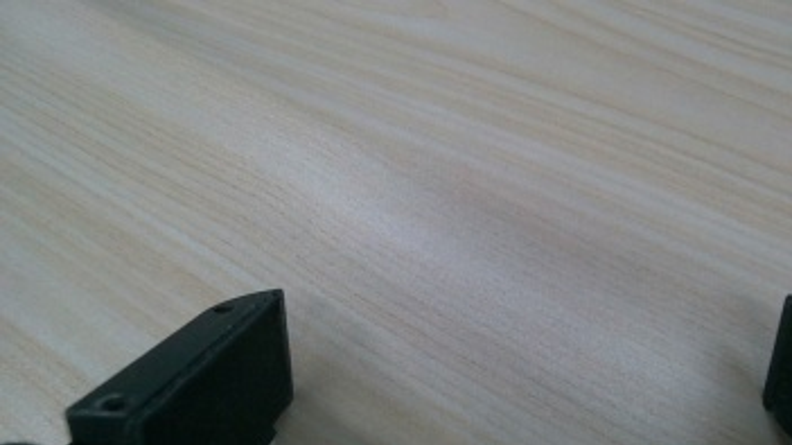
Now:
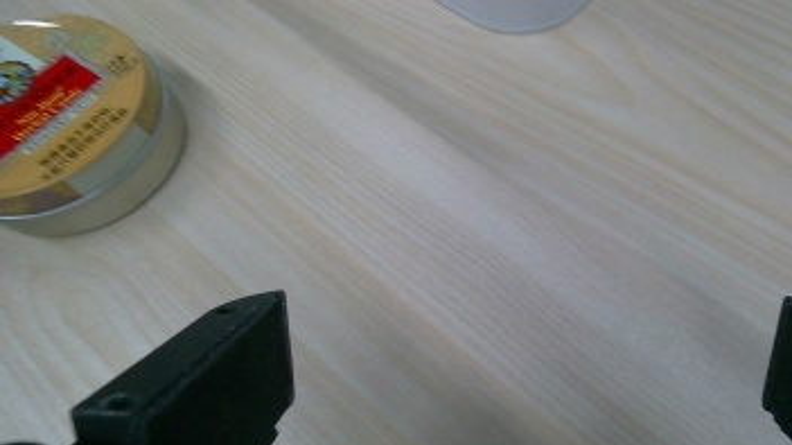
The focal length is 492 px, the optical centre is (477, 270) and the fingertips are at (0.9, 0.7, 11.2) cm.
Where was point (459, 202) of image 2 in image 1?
[240, 136]
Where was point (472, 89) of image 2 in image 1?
[260, 19]
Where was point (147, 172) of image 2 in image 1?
out of view
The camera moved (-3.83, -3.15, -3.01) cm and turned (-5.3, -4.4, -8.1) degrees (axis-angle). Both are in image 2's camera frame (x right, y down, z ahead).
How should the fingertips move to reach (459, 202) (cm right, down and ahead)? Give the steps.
Same point in image 1: (240, 136)
Lens distortion: small
With the camera's turn undone = (240, 136) rotated by (5.3, 4.4, 8.1) degrees = (302, 61)
Shift in x = 302 - 459 = -157 px
Pixels from centre = 302 - 477 = -175 px
Depth = (focal length * move right - pixels from centre * move ahead) / shift = (492 * (-3.83) - (-175) * (-3.01)) / (-157) = (-1884.36 - 526.75) / (-157) = -2411.11 / (-157) = 15.4 cm
Right of the camera = (x - centre x) * depth / focal length = (459 - 477) * 15.4 / 492 = -0.6 cm
Down from the camera = (y - centre y) * depth / focal length = (202 - 270) * 15.4 / 492 = -2.1 cm
Offset = (right, down, depth) - fingertips = (-0.6, -2.1, 15.4) - (0.9, 0.7, 11.2) = (-1.5, -2.8, 4.2) cm
Between the fingers? no
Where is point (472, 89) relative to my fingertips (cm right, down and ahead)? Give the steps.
Same point in image 1: (260, 19)
Lens distortion: small
With the camera's turn undone = (260, 19) rotated by (5.3, 4.4, 8.1) degrees = (334, -60)
Shift in y = -60 - 89 = -149 px
Pixels from centre = -60 - 270 = -330 px
Depth = (focal length * move down - pixels from centre * move ahead) / shift = (492 * (-3.15) - (-330) * (-3.01)) / (-149) = (-1549.8 - 993.3) / (-149) = -2543.1 / (-149) = 17.1 cm
Right of the camera = (x - centre x) * depth / focal length = (472 - 477) * 17.1 / 492 = -0.2 cm
Down from the camera = (y - centre y) * depth / focal length = (89 - 270) * 17.1 / 492 = -6.3 cm
Offset = (right, down, depth) - fingertips = (-0.2, -6.3, 17.1) - (0.9, 0.7, 11.2) = (-1.1, -7.0, 5.9) cm
Between the fingers? no
